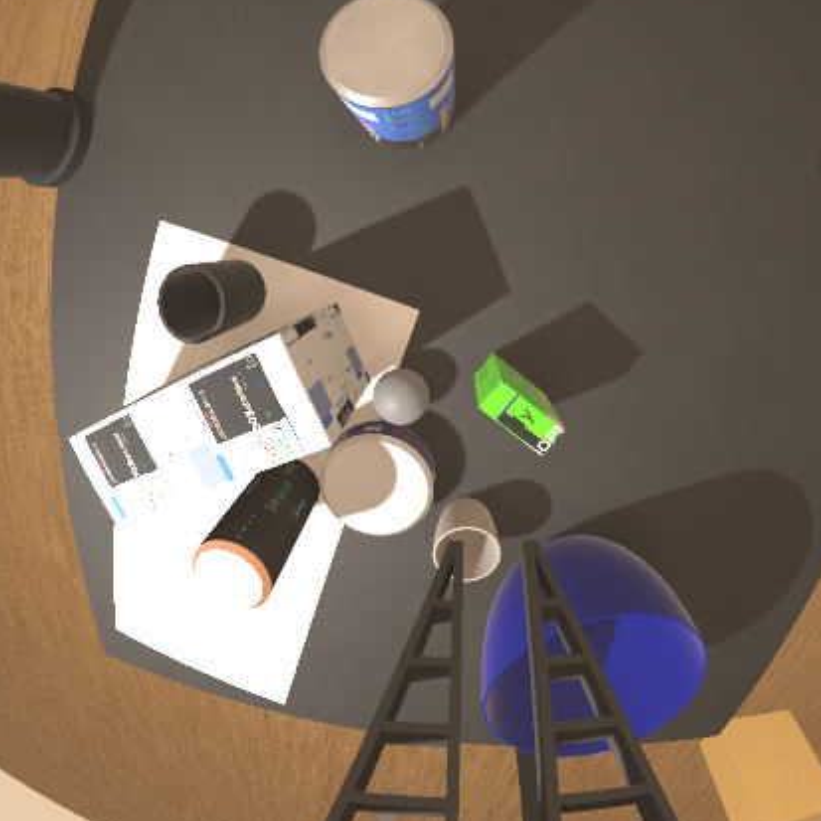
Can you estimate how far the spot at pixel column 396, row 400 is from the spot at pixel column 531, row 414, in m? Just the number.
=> 0.09
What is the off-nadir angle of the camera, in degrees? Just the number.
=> 20
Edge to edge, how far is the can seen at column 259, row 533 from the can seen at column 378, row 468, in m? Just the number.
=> 0.01
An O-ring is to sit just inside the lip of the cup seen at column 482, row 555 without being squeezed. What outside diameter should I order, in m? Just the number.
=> 0.05
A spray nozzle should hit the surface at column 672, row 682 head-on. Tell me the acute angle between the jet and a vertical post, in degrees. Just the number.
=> 88
